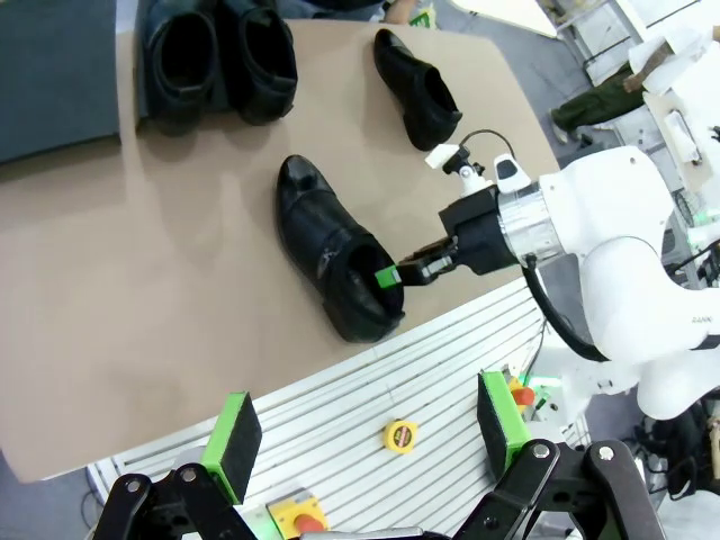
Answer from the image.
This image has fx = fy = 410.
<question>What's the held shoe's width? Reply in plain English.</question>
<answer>Just about 10.0 centimetres.</answer>
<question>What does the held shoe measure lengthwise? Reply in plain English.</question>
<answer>It comes to about 26.2 centimetres.</answer>
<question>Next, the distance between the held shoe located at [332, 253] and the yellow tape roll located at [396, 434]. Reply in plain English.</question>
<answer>Somewhere around 39.3 centimetres.</answer>
